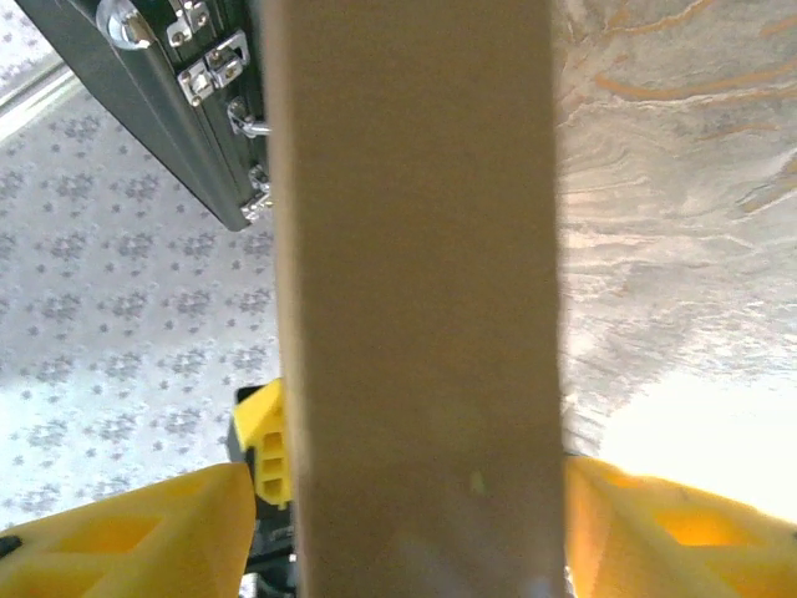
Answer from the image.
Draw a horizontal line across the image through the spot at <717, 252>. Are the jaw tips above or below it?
below

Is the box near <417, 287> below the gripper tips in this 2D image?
no

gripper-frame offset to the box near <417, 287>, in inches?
0.1 inches right, 1.6 inches up and 0.1 inches forward

